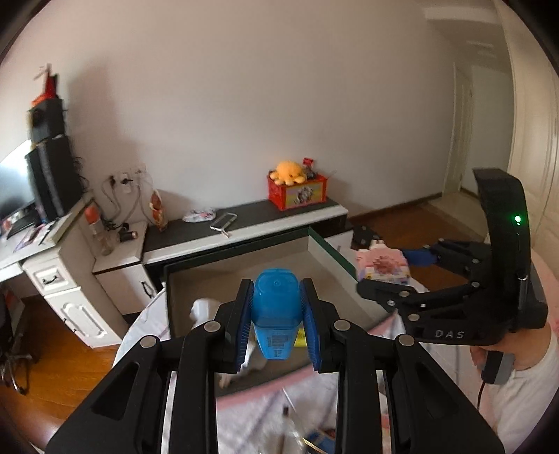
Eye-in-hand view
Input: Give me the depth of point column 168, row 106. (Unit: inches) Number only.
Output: 35
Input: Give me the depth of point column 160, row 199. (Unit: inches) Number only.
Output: 42
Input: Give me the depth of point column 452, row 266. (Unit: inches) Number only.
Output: 6
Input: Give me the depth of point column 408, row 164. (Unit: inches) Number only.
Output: 73
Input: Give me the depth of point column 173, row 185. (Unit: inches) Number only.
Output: 44
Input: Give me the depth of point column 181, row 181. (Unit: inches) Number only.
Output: 44
